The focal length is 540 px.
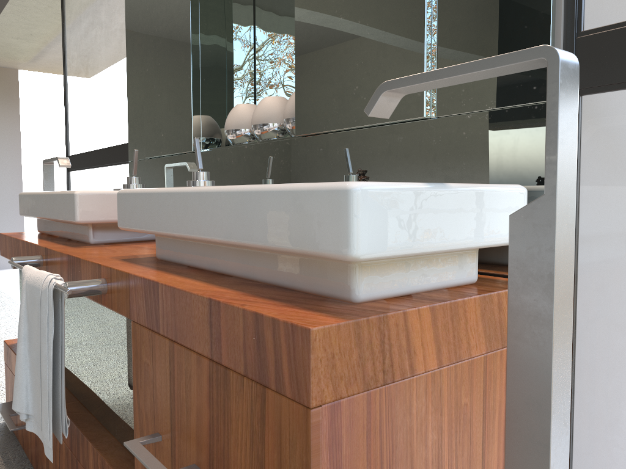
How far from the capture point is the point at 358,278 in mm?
655

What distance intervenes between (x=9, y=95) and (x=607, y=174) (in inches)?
249

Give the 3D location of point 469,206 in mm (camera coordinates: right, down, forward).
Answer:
(204, -29, 704)

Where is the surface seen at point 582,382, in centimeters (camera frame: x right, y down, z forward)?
(222, 126, 445)

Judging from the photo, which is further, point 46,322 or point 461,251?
point 46,322

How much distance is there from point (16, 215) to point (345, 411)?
6.76 metres

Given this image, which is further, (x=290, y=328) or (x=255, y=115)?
(x=255, y=115)

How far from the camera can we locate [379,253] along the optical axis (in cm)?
60

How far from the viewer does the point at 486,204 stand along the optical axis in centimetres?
73

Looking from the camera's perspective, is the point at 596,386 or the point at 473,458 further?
the point at 596,386

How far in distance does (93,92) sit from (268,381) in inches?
181

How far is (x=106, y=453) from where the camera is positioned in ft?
3.70

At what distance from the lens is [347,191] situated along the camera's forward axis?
0.58 meters

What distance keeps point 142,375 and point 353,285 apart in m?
0.46

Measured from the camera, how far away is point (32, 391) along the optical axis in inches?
46.9

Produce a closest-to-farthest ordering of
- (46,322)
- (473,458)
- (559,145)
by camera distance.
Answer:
(559,145)
(473,458)
(46,322)

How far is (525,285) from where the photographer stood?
0.56 m

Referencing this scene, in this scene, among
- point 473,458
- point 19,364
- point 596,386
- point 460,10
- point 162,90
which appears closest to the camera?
point 473,458

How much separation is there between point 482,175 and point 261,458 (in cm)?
58

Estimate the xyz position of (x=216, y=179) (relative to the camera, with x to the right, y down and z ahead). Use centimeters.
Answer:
(-29, -15, 164)

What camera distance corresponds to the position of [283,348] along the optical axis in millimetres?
584

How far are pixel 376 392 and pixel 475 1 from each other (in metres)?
0.68

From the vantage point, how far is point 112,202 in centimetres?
147
